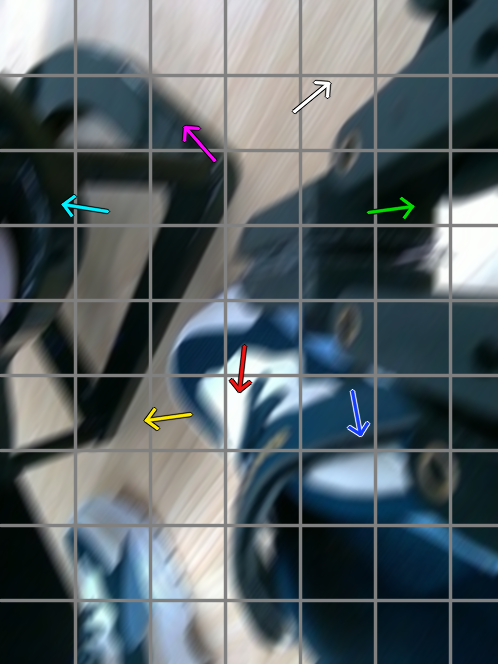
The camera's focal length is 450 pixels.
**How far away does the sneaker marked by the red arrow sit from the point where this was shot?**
about 7.0in

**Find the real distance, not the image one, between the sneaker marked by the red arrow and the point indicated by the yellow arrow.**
about 7.0in

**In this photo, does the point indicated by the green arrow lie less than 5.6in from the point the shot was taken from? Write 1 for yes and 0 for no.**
1

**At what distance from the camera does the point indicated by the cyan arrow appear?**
about 6.5in

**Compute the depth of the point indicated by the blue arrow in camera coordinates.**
about 3.8in

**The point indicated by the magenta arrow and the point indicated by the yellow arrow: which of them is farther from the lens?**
the point indicated by the yellow arrow

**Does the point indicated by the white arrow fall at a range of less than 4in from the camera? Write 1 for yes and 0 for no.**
0

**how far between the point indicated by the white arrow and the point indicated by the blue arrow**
about 6.0in

